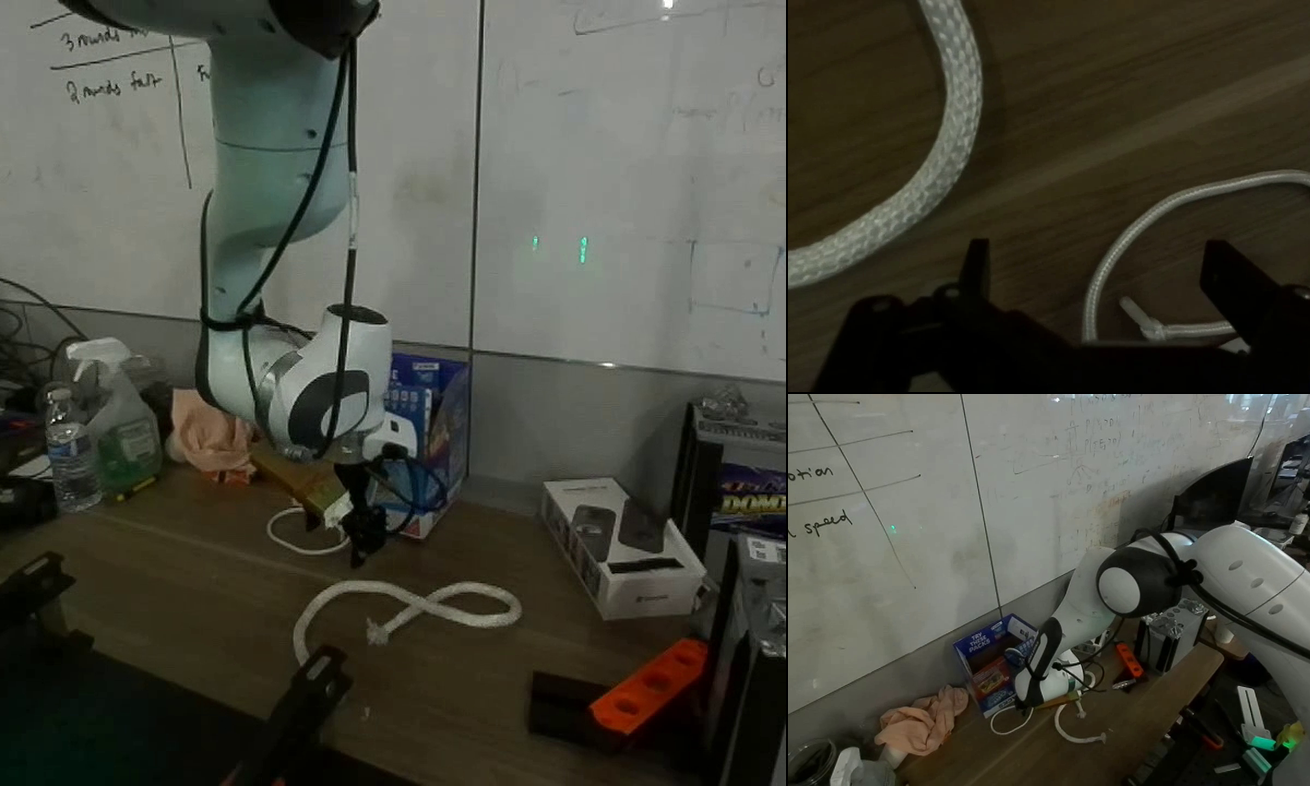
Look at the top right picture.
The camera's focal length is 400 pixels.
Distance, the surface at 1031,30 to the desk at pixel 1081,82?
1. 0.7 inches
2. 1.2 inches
2. 1.2 inches
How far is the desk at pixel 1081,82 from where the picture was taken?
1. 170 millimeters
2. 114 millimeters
1. 170 millimeters
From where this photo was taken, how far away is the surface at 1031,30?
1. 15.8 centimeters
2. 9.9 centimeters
1. 15.8 centimeters
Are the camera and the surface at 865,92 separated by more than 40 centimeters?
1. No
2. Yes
1. No
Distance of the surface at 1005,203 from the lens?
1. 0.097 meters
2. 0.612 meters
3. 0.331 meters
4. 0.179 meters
4. 0.179 meters
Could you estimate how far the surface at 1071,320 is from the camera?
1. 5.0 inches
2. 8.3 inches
2. 8.3 inches
